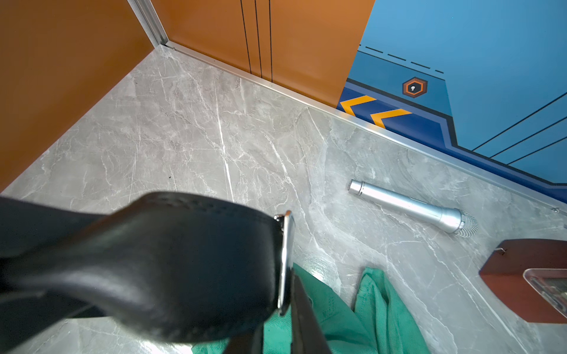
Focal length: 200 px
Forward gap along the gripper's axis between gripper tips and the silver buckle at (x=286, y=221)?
Roughly 0.7cm.
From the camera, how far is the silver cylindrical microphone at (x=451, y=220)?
Roughly 37.4cm.
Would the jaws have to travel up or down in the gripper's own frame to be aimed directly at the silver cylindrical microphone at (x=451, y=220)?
Down.
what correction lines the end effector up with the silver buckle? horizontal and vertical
Right by 0.3cm / up by 3.1cm.
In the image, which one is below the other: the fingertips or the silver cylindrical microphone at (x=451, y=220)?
The fingertips.
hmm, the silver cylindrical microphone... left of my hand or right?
Right.
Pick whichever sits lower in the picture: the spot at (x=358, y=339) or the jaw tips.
The spot at (x=358, y=339).
